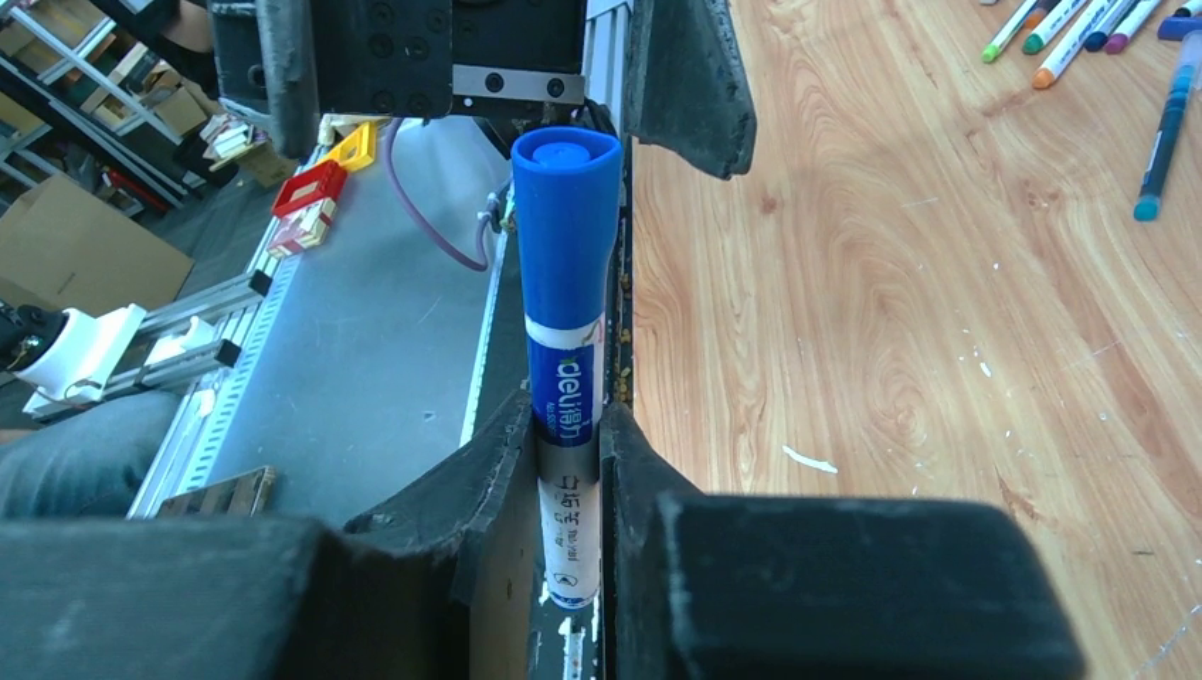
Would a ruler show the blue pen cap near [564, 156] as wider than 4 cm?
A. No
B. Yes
A
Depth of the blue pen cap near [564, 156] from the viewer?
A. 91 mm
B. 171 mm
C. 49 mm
A
